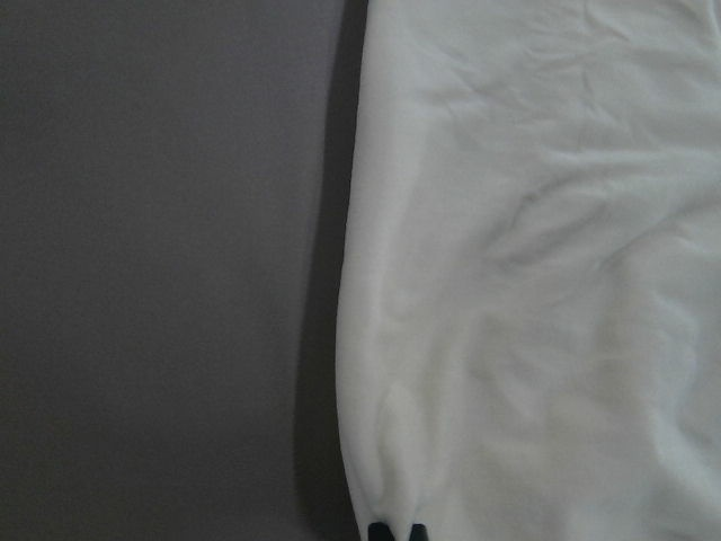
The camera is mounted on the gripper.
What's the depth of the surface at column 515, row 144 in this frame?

19.0 cm

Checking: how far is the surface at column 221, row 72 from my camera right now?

17.2 cm

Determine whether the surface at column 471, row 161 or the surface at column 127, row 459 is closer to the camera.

the surface at column 127, row 459

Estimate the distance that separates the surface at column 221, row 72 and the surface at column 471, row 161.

9.0 cm

